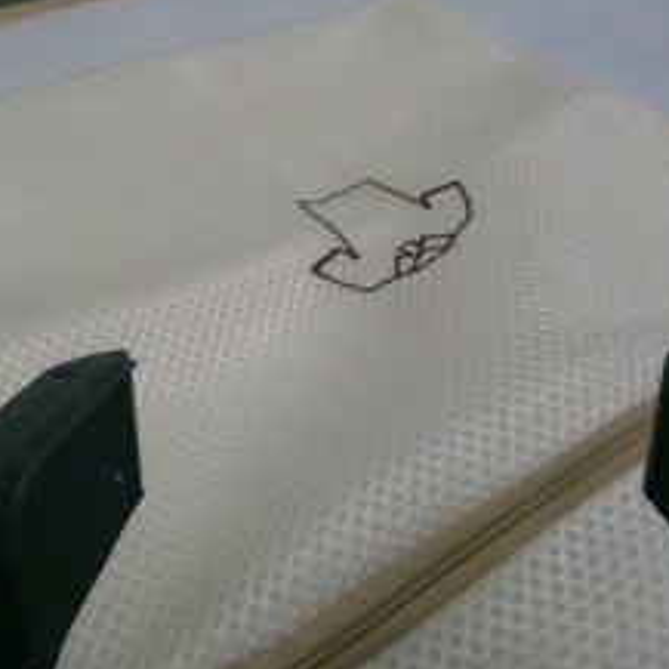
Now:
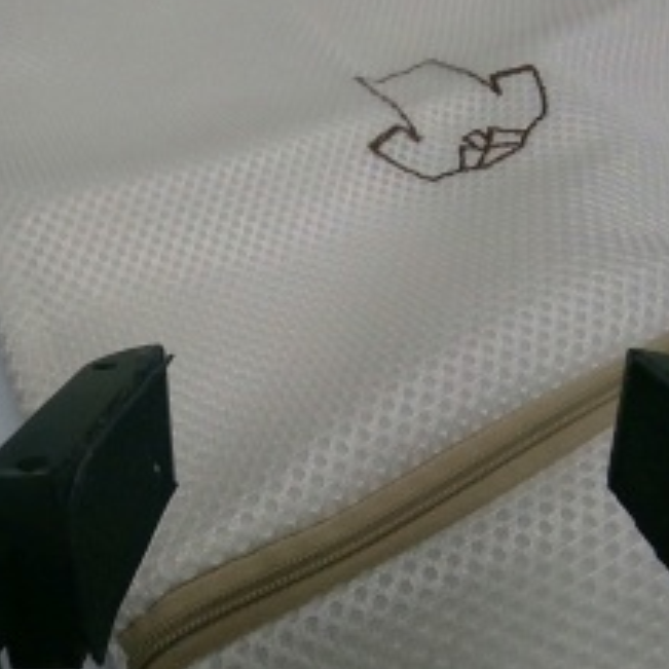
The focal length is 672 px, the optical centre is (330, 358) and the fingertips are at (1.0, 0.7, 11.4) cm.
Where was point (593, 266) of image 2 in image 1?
[529, 367]
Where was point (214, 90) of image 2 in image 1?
[166, 223]
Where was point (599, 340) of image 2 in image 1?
[541, 438]
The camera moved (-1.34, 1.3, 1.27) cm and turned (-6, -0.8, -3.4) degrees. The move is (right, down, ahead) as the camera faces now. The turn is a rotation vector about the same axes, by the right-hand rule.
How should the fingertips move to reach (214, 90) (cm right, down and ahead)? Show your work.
In image 1: (166, 223)
Lens distortion: small
With the camera's turn undone = (166, 223) rotated by (6, 0.8, 3.4) degrees = (182, 139)
Parallax in y = 139 − 90 = 49 px
Pixels from centre = 139 − 358 = -219 px
Depth = (focal length × move down − pixels from centre × move ahead) / parallax = (672 × 1.3 − (-219) × 1.27) / 49 = (873.6 − (-278.13)) / 49 = 1151.73 / 49 = 23.5 cm
Right of the camera = (x − centre x) × depth / focal length = (214 − 330) × 23.5 / 672 = -4.1 cm
Down from the camera = (y − centre y) × depth / focal length = (90 − 358) × 23.5 / 672 = -9.4 cm
From the fingertips = (right, down, depth) − fingertips = (-4.1, -9.4, 23.5) − (1.0, 0.7, 11.4) = (-5.1, -10.1, 12.1) cm
Would closing now pinch that exact spot? no
